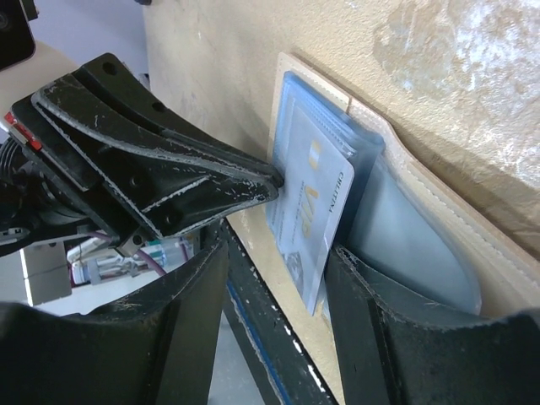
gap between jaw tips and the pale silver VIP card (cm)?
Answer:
About 2.2 centimetres.
